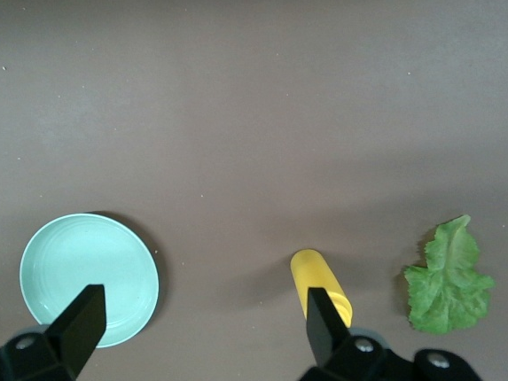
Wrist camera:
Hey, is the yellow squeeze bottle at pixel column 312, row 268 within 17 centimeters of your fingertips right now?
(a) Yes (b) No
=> (b) No
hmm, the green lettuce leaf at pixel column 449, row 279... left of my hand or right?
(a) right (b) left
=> (a) right
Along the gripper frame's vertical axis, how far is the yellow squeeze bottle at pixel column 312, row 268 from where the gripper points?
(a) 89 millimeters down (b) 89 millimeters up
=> (a) 89 millimeters down
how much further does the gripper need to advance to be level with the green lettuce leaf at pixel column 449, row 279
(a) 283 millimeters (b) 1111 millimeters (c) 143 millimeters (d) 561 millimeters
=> (a) 283 millimeters
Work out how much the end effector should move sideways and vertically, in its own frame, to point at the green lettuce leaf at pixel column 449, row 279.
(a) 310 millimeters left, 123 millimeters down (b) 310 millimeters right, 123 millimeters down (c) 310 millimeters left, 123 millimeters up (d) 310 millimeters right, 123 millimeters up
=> (b) 310 millimeters right, 123 millimeters down
